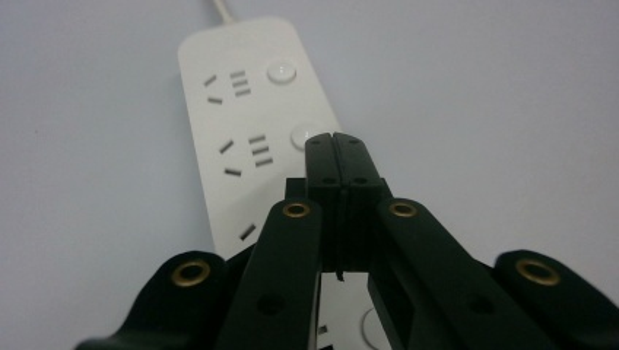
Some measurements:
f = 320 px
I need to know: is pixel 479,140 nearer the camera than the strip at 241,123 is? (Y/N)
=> N
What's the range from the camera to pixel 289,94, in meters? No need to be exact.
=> 0.16 m
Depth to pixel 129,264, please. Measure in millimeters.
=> 151 mm
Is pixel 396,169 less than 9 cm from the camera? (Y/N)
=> N
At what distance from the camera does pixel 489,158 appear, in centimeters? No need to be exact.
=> 18 cm
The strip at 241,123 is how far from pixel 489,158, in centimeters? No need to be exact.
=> 14 cm
